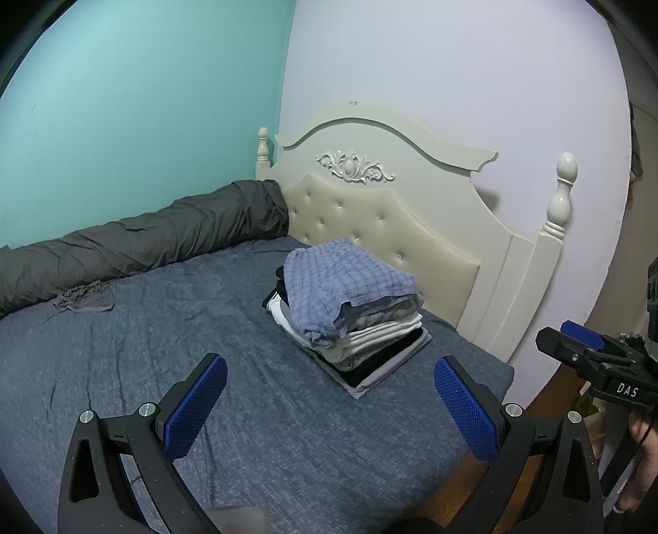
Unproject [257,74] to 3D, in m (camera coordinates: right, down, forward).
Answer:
(-0.417, -1.169, 1.054)

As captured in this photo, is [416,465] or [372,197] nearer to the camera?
[416,465]

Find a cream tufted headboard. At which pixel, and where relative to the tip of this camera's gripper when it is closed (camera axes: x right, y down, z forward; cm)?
(391, 229), offset (19.6, -19.1, 65.8)

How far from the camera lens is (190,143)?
102.9 cm

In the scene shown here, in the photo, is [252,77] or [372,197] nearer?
[372,197]

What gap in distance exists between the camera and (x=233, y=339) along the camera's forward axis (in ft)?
2.10

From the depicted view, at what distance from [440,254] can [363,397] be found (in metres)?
0.45

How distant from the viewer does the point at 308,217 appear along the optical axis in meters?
1.09

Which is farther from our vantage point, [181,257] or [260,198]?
[260,198]

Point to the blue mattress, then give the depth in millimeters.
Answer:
(165, 341), 587 millimeters

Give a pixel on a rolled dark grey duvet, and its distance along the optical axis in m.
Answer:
[135,242], 0.843 m

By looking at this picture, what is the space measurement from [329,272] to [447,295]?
40.1cm

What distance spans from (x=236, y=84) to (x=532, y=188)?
144.5 cm

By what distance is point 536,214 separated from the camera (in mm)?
507

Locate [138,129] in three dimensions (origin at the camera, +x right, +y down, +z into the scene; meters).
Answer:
(-0.940, -0.729, 0.803)

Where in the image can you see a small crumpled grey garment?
[84,302]

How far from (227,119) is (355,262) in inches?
46.47

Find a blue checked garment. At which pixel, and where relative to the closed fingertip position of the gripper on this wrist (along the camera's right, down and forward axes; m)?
(341,279), offset (0.021, -0.033, 0.336)

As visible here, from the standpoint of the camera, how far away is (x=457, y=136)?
620mm

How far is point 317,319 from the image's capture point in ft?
1.29

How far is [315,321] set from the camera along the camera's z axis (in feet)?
1.30

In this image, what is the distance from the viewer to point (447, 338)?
64.6 centimetres
